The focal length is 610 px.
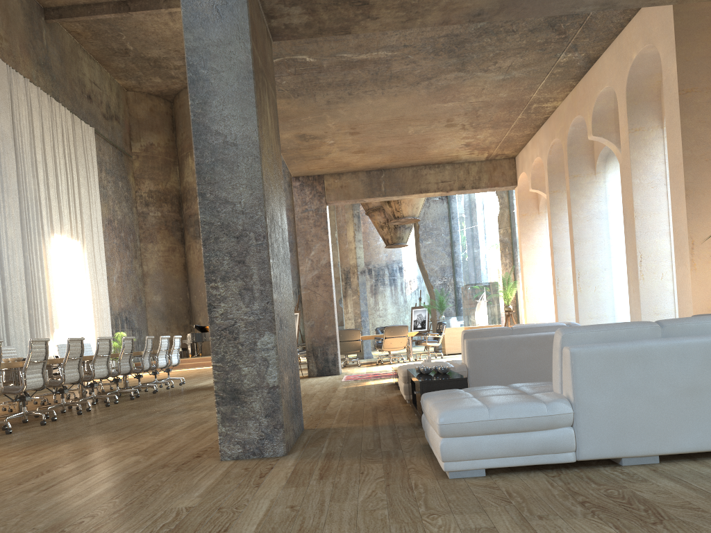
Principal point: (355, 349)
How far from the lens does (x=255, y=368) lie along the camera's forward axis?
4.05 m

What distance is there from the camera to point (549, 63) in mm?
7398

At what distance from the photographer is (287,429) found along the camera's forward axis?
4.22 m

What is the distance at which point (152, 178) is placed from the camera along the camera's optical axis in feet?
84.6

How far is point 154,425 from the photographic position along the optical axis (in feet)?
20.5

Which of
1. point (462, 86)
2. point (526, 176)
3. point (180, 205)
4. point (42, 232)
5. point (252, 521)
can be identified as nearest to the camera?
point (252, 521)

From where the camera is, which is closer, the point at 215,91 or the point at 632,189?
the point at 215,91

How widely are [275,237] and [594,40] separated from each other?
4.89m

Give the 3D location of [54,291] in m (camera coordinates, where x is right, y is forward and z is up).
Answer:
(-8.76, 17.76, 1.66)

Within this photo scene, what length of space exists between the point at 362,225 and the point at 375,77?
58.1ft

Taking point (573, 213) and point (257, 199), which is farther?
point (573, 213)

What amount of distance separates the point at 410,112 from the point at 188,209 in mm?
19209

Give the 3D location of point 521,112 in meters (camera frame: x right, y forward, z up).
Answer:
(2.47, 9.05, 3.51)

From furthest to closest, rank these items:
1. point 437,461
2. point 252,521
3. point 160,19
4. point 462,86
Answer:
point 160,19 → point 462,86 → point 437,461 → point 252,521

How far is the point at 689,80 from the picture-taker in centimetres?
565

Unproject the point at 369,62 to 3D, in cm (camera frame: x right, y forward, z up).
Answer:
(16, 698, 328)

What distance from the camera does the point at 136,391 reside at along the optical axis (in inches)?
439

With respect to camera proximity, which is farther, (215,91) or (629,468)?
(215,91)

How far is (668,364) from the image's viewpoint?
120 inches

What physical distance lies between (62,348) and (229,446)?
892 cm

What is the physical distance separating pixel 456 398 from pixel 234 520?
4.64 ft

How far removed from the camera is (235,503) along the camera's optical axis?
9.72ft

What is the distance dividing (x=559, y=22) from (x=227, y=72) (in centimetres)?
415
